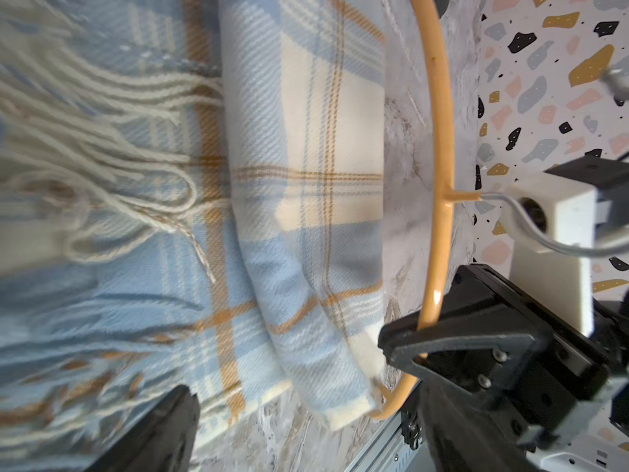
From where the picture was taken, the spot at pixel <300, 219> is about 7.6 inches away.
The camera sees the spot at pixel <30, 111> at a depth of 4.2 inches.
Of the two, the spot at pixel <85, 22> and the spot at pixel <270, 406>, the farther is the spot at pixel <270, 406>.
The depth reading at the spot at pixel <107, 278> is 5.1 inches.
